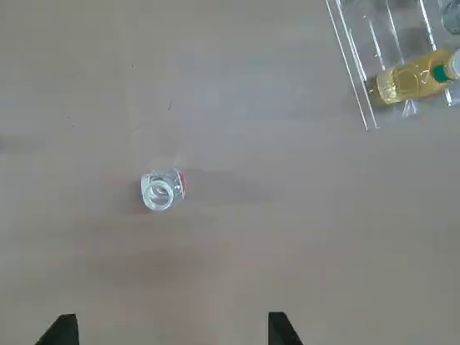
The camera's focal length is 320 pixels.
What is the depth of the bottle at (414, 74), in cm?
51.6
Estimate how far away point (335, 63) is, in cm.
59.4
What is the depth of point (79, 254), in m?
0.65
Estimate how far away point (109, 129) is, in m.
0.61
